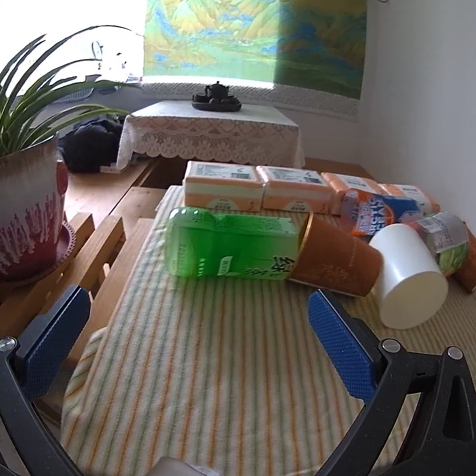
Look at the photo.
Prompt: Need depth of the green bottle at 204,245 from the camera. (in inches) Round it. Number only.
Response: 9

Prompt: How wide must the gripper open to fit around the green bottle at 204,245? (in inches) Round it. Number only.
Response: 2

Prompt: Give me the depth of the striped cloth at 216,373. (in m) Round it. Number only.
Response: 0.17

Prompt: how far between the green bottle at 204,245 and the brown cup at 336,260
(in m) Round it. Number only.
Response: 0.12

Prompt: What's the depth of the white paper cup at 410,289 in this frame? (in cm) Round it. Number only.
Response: 17

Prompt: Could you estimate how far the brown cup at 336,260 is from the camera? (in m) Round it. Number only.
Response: 0.21

